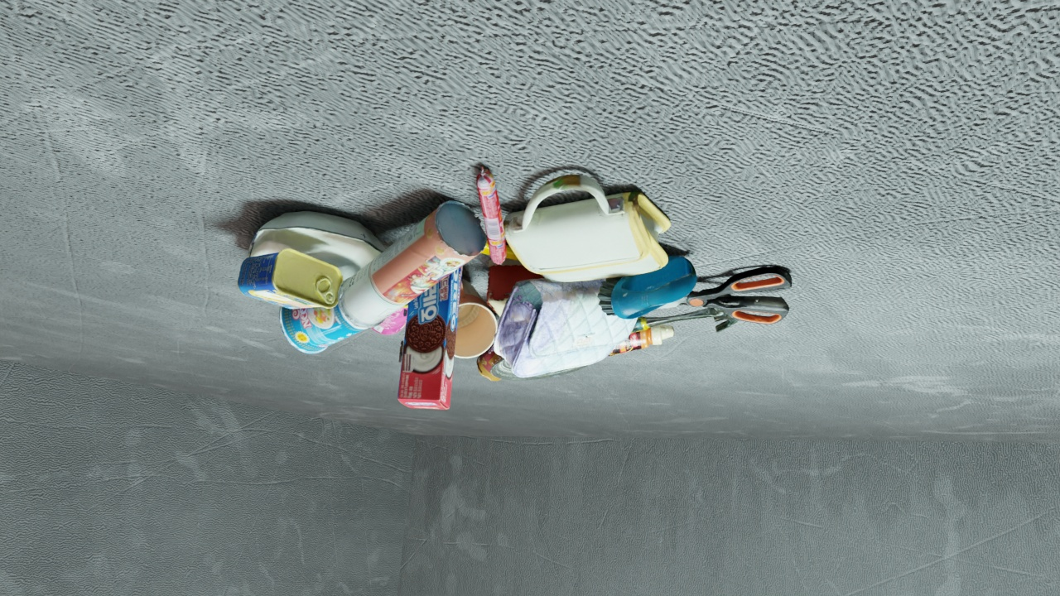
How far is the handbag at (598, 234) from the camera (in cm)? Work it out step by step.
Opposite edges: (504, 233), (670, 221)
Real size parallel to the image plane ≈ 17.9 cm
Apparent size = √((670 − 504)² + (233 − 221)²) = 166 px
Focal length ≈ 760 px
Depth = focal length × real size / apparent size = 760 × 17.9 / 166 = 82.0 cm
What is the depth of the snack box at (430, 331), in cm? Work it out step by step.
Opposite edges: (456, 270), (442, 409)
Real size parallel to the image plane ≈ 17.9 cm
Apparent size = √((456 − 442)² + (409 − 270)²) = 140 px
Depth = focal length × real size / apparent size = 760 × 17.9 / 140 = 97.2 cm
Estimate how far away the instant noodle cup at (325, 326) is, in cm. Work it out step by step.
Opposite edges: (284, 335), (363, 329)
Real size parallel to the image plane ≈ 10.8 cm
Apparent size = √((363 − 284)² + (335 − 329)²) = 79 px
Depth = focal length × real size / apparent size = 760 × 10.8 / 79 = 103.9 cm
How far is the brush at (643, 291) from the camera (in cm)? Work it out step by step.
Opposite edges: (603, 308), (695, 269)
Real size parallel to the image plane ≈ 11.8 cm
Apparent size = √((695 − 603)² + (308 − 269)²) = 100 px
Depth = focal length × real size / apparent size = 760 × 11.8 / 100 = 89.7 cm
